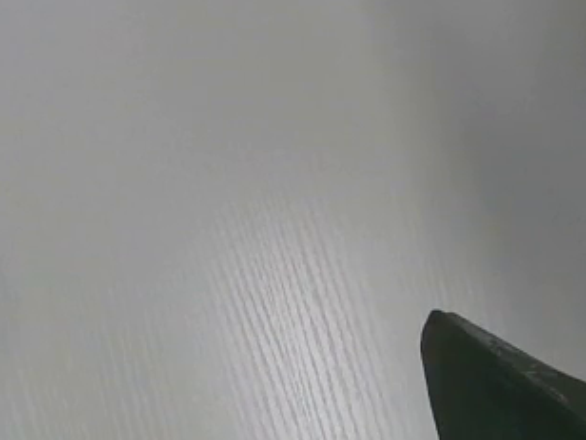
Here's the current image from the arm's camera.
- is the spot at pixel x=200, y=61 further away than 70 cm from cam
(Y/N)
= N
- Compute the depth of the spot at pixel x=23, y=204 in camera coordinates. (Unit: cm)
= 31.7
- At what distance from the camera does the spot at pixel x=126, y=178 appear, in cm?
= 33.4
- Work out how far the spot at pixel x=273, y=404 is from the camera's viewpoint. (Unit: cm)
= 35.0
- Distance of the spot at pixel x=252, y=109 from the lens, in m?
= 0.358
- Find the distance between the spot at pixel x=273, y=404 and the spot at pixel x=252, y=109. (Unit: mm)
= 140
